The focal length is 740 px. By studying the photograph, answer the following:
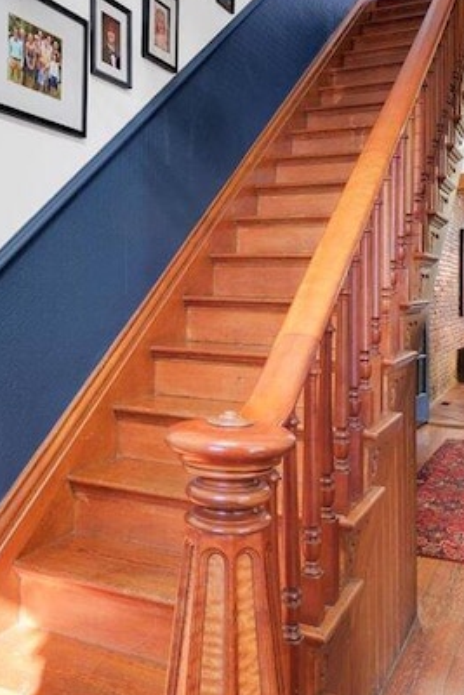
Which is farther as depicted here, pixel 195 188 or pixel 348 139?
pixel 348 139

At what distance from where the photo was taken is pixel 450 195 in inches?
138

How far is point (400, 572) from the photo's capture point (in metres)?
2.46

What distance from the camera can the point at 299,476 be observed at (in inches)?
62.0

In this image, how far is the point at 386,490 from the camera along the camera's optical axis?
2158 mm

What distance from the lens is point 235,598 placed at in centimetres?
110

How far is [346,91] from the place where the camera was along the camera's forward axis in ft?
13.6

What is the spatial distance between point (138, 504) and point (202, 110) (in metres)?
1.70

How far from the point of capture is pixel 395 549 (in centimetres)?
237

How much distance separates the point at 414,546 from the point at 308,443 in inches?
49.0

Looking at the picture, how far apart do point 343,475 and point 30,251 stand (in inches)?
40.7

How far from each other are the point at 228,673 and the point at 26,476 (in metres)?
1.10

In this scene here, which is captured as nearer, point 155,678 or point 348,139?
point 155,678

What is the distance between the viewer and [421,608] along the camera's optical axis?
9.31ft

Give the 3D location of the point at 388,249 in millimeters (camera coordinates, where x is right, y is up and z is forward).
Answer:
(451, 293, 2187)

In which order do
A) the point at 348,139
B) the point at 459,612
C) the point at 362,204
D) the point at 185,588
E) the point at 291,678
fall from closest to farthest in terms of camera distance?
the point at 185,588
the point at 291,678
the point at 362,204
the point at 459,612
the point at 348,139

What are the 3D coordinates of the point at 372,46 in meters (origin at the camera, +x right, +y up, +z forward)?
(0.87, 1.89, 4.57)

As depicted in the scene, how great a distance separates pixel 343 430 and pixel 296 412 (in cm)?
39

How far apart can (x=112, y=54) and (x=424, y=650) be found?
218 centimetres

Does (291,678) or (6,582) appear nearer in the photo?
(291,678)

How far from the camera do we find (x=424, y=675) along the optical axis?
2.37 meters

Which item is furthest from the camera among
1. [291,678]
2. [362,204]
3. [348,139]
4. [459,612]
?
[348,139]

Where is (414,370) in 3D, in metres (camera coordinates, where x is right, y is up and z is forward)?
(0.59, -0.07, 2.50)
